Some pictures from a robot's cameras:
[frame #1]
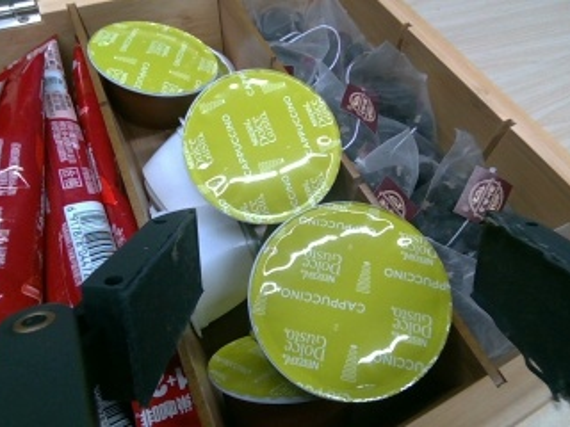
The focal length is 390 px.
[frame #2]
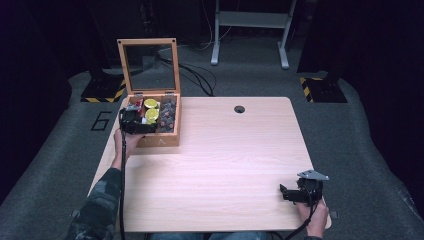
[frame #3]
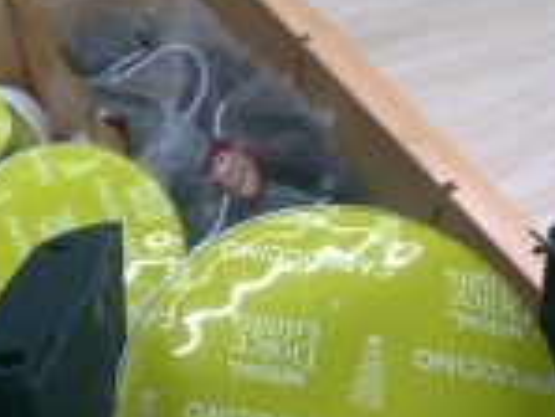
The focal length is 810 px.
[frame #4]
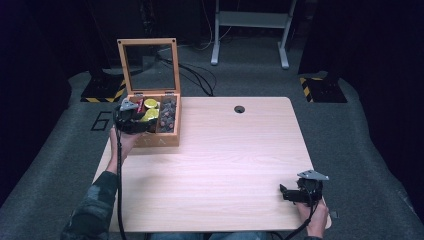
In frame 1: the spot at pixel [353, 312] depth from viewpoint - 9 cm
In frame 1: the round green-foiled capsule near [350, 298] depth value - 9 cm
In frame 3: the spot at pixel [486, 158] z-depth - 32 cm
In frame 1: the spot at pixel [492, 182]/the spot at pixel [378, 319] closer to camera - the spot at pixel [378, 319]
